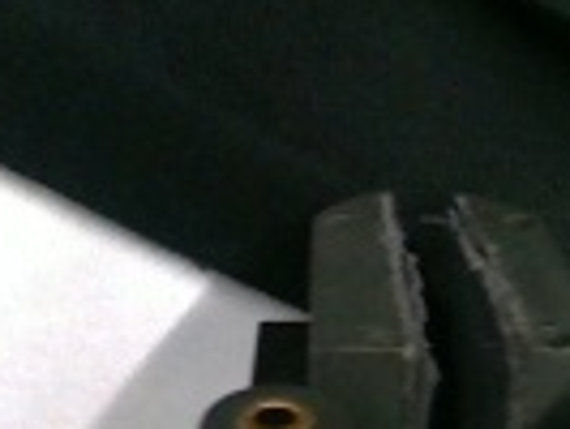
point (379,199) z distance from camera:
104 mm
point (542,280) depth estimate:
82 mm
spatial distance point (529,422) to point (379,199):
37 mm
